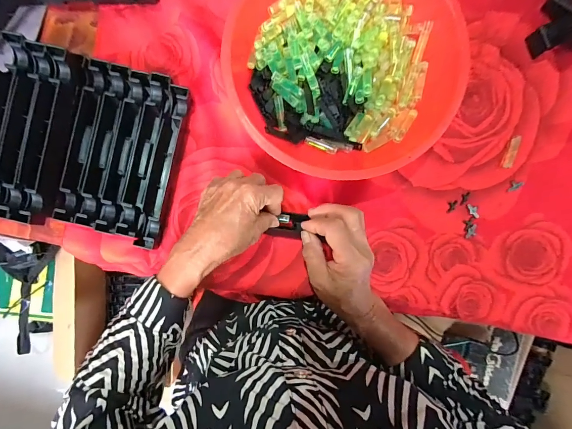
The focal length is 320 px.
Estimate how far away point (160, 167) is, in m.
0.370
